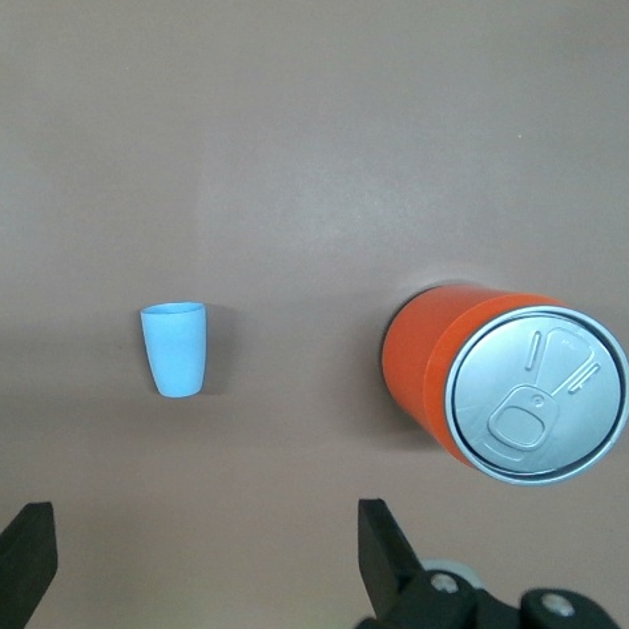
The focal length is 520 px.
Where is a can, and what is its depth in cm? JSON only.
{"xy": [513, 378], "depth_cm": 44.7}
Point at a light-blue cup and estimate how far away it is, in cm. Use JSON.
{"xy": [174, 326], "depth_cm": 59.0}
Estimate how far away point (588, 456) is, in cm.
45.8
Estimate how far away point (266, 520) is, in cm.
69.3
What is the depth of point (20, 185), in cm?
64.4
